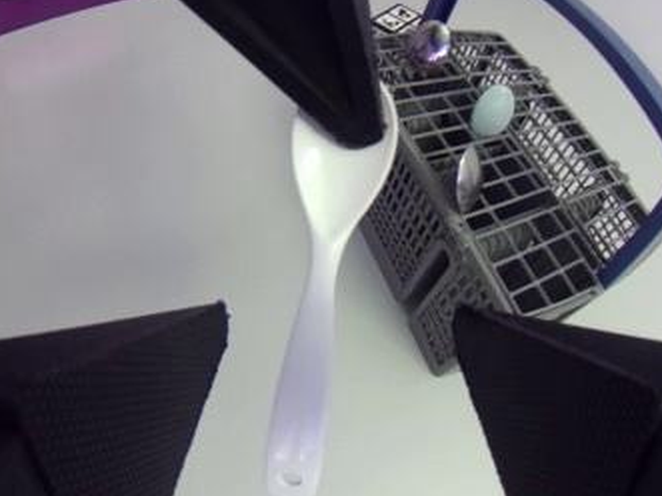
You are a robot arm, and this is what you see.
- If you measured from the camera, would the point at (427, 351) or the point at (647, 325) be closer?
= point at (427, 351)
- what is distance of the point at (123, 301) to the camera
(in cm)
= 30.1
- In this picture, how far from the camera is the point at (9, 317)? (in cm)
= 27.6
